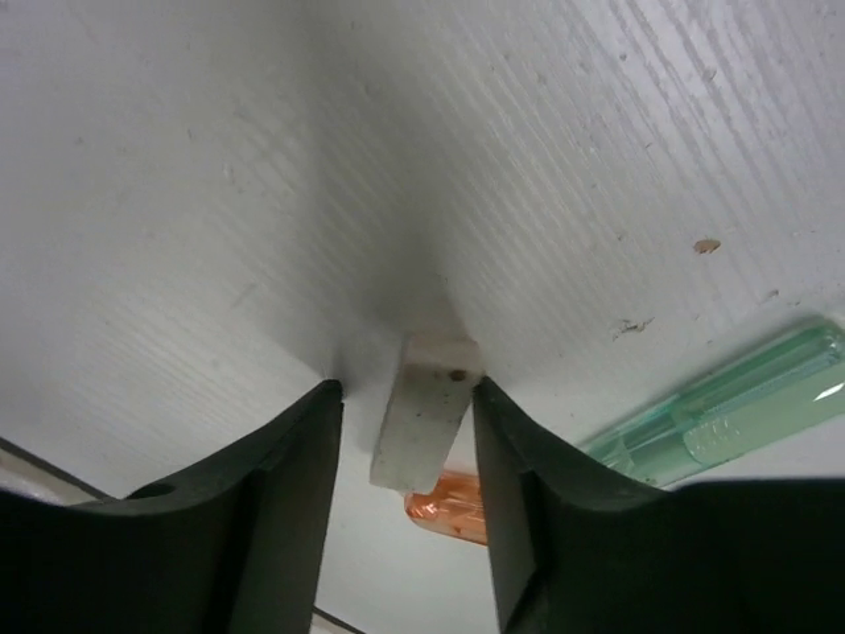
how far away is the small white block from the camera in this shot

14.6cm

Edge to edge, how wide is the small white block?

2.1cm

